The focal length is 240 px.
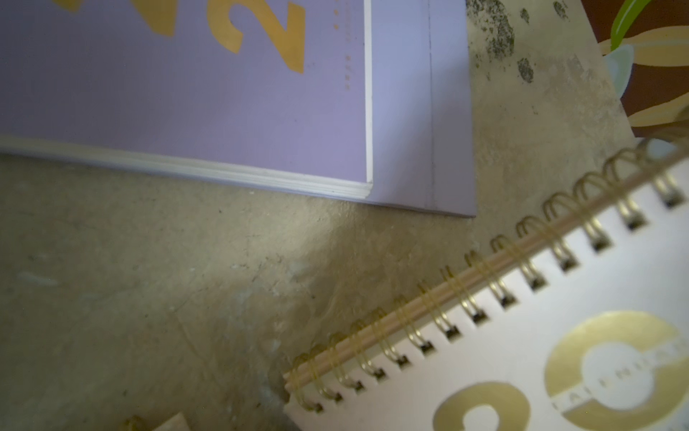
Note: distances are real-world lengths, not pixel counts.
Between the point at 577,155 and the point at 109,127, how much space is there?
0.260 meters

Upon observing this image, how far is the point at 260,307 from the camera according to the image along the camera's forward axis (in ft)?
0.302

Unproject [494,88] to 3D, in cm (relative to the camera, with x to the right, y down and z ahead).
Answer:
(9.4, -7.3, 15.0)

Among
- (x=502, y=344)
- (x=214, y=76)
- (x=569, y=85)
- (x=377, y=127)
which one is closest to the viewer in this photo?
(x=502, y=344)

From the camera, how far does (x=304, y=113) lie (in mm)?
92

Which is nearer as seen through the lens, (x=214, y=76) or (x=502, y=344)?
(x=502, y=344)

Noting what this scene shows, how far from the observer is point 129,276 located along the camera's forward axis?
0.080 meters

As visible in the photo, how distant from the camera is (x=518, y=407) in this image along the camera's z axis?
6.9 centimetres

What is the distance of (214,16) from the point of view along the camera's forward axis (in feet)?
0.274

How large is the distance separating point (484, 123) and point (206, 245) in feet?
0.516

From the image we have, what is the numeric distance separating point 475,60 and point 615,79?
0.542 ft

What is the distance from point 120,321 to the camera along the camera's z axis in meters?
0.078

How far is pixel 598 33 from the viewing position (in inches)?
8.02

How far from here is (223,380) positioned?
0.280ft

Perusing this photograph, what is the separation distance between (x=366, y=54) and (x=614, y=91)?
0.241m

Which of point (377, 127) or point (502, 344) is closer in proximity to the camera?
point (502, 344)

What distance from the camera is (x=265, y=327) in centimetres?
9.2

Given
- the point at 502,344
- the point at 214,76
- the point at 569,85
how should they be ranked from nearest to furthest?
1. the point at 502,344
2. the point at 214,76
3. the point at 569,85

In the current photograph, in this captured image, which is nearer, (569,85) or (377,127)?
(377,127)

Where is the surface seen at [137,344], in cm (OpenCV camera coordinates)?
(-6.7, 4.0, 7.8)

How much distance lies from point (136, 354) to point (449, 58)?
18.1cm

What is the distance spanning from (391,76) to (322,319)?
0.105 meters

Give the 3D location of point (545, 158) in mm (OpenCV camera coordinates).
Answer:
(135, -35, 160)
